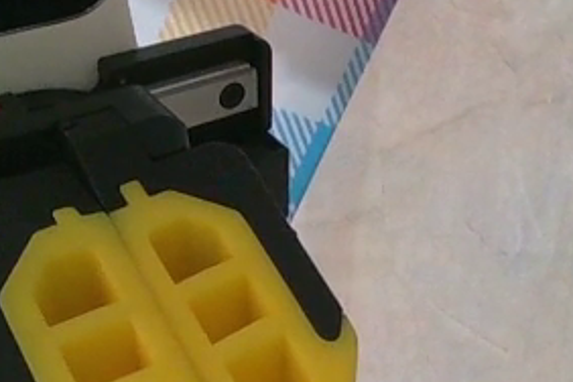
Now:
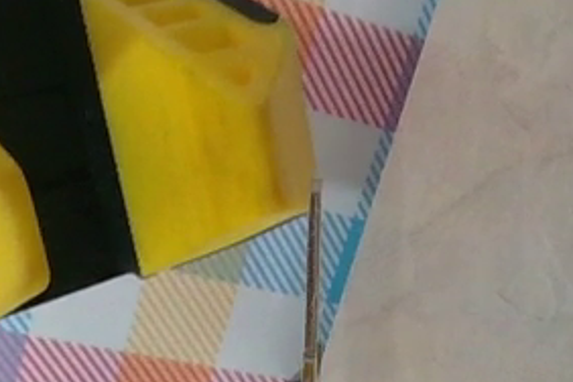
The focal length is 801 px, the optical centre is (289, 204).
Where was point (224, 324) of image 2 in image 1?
hidden
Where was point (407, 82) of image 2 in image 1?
out of view
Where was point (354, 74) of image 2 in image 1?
out of view
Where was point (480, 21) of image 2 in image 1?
out of view
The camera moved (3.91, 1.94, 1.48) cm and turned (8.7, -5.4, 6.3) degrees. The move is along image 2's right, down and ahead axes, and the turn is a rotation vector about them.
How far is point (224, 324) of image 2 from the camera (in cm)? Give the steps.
Same point in image 1: hidden, so can't triangulate
Estimated depth ≈ 75.6 cm
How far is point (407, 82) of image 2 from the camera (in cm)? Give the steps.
Same point in image 1: out of view, so can't triangulate
Estimated depth ≈ 72.4 cm
